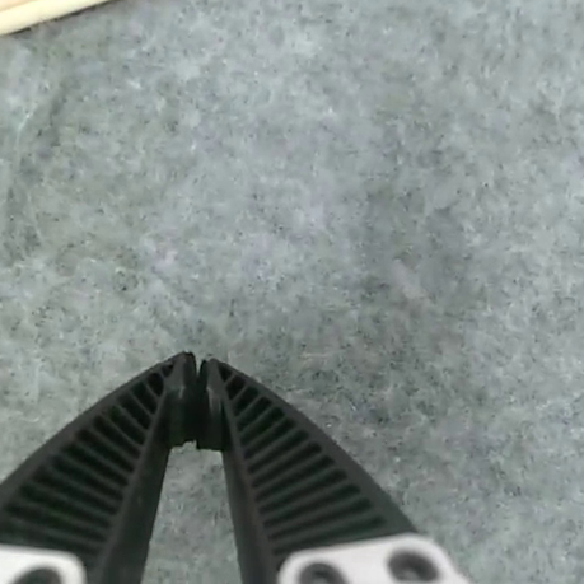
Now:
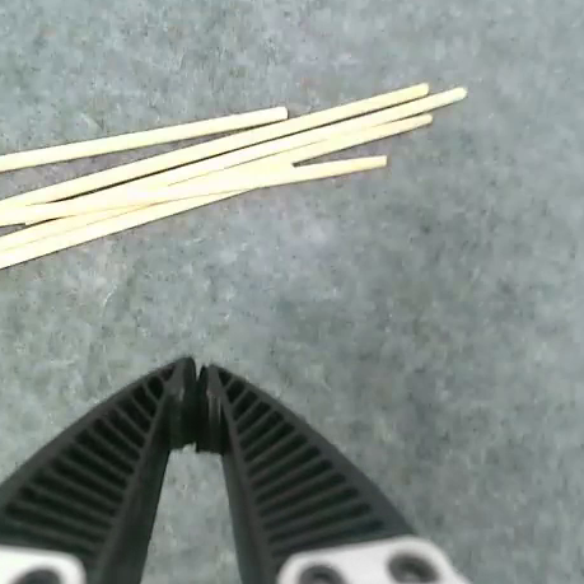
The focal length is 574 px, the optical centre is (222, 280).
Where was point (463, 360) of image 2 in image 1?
[492, 196]
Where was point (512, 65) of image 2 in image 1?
out of view
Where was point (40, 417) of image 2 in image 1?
out of view
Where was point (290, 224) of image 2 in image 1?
[267, 32]
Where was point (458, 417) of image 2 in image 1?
[490, 266]
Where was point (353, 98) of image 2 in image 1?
out of view
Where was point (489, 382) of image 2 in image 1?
[524, 221]
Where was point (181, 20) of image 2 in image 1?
out of view
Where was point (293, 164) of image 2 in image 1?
out of view
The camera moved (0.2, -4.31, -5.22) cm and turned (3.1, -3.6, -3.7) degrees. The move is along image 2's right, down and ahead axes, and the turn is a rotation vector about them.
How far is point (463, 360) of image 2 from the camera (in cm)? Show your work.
In image 1: (492, 196)
Lens distortion: small
Corrected for the turn = (492, 196) rotated by (-3.1, 3.6, 3.7) degrees = (540, 244)
Shift in y = 244 - 360 = -116 px
Pixels from centre = 244 - 280 = -36 px
Depth = (focal length × move down - pixels from centre × move ahead) / shift = (574 × (-4.31) - (-36) × (-5.22)) / (-116) = (-2473.94 - 187.92) / (-116) = -2661.86 / (-116) = 22.9 cm
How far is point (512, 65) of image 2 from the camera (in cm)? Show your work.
In image 1: out of view, so can't triangulate
Depth ≈ 26.2 cm
